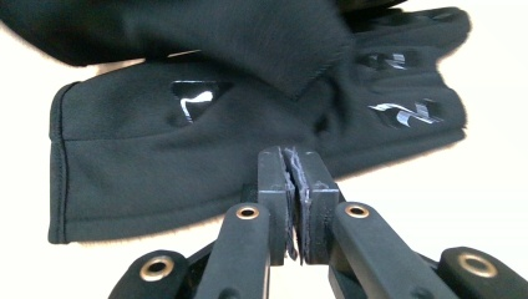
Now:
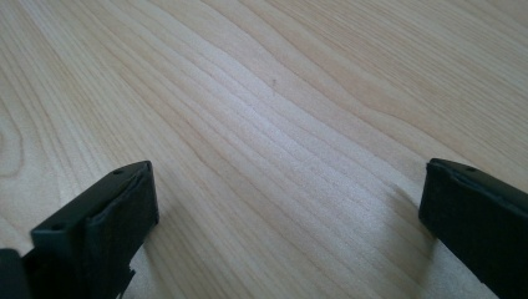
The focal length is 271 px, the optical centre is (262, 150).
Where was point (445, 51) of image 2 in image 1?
out of view
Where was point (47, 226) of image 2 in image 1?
on the gripper
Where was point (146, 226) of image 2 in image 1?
on the gripper
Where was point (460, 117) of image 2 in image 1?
out of view
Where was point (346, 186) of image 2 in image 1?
out of view
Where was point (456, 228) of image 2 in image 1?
on the gripper
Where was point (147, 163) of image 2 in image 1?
on the gripper
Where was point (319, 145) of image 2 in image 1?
out of view
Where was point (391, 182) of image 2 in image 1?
out of view
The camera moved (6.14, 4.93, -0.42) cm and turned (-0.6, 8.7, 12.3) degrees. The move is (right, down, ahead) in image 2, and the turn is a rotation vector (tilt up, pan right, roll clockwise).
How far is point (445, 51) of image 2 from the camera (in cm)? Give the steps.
Same point in image 1: out of view, so can't triangulate
Depth by eye ≈ 13.8 cm
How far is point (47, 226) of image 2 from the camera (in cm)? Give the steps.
Same point in image 1: it moves with the camera, so can't triangulate
Depth by eye ≈ 5.3 cm
